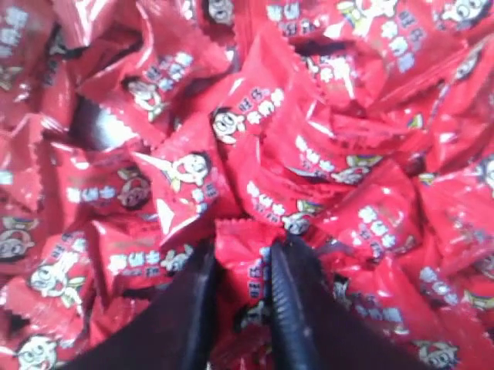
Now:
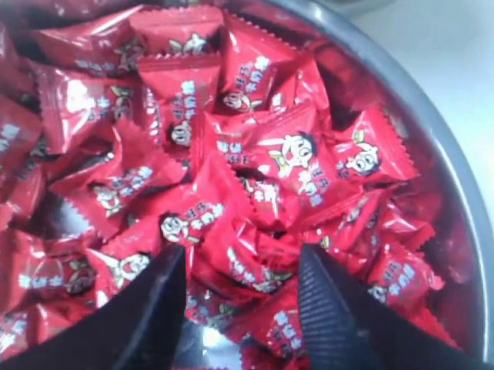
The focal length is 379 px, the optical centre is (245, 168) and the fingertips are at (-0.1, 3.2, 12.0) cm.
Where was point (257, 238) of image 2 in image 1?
[332, 119]
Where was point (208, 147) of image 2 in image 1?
[257, 20]
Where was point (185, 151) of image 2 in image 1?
[229, 32]
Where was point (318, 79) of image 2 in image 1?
out of view
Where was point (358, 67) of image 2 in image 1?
out of view
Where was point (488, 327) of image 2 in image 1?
out of view
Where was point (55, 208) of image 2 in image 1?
[92, 119]
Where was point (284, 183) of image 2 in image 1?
[362, 45]
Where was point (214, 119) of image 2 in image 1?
out of view
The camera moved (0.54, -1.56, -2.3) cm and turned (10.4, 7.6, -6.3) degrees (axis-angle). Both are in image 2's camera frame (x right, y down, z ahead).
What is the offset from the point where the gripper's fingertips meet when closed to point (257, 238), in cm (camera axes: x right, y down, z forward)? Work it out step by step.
In image 1: (332, 119)
Lens distortion: small
Without the rotation = (332, 119) rotated by (-10.4, -7.6, 6.3) degrees = (281, 195)
Shift in y = 195 - 238 = -43 px
Pixels from centre = 195 - 168 = 27 px
Depth = (focal length · move down - pixels from centre · move ahead) / shift = (379 · (-1.56) - 27 · (-2.3)) / (-43) = (-591.24 - (-62.1)) / (-43) = -529.14 / (-43) = 12.3 cm
Right of the camera = (x - centre x) · depth / focal length = (257 - 245) · 12.3 / 379 = 0.4 cm
Down from the camera = (y - centre y) · depth / focal length = (238 - 168) · 12.3 / 379 = 2.3 cm
Offset = (right, down, depth) - fingertips = (0.4, 2.3, 12.3) - (-0.1, 3.2, 12.0) = (0.5, -0.9, 0.3) cm
Between the fingers? maybe
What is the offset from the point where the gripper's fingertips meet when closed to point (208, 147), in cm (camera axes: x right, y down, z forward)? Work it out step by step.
In image 1: (257, 20)
Lens distortion: small
Without the rotation = (257, 20) rotated by (-10.4, -7.6, 6.3) degrees = (219, 94)
Shift in y = 94 - 147 = -53 px
Pixels from centre = 94 - 168 = -74 px
Depth = (focal length · move down - pixels from centre · move ahead) / shift = (379 · (-1.56) - (-74) · (-2.3)) / (-53) = (-591.24 - 170.2) / (-53) = -761.44 / (-53) = 14.4 cm
Right of the camera = (x - centre x) · depth / focal length = (208 - 245) · 14.4 / 379 = -1.4 cm
Down from the camera = (y - centre y) · depth / focal length = (147 - 168) · 14.4 / 379 = -0.8 cm
Offset = (right, down, depth) - fingertips = (-1.4, -0.8, 14.4) - (-0.1, 3.2, 12.0) = (-1.3, -4.0, 2.4) cm
Between the fingers? no
